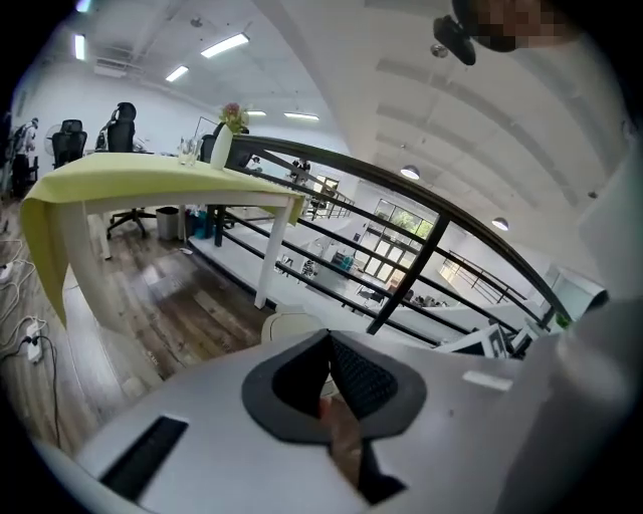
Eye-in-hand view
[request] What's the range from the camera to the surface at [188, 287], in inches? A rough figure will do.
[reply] Roughly 32 inches
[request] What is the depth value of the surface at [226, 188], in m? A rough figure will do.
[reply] Roughly 0.32 meters
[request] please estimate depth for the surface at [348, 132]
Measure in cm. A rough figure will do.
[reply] Roughly 278 centimeters
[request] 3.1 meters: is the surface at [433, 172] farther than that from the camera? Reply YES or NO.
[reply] YES
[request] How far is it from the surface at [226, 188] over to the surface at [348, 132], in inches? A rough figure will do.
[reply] Roughly 144 inches
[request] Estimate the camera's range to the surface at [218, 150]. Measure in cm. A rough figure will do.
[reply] Roughly 50 centimeters
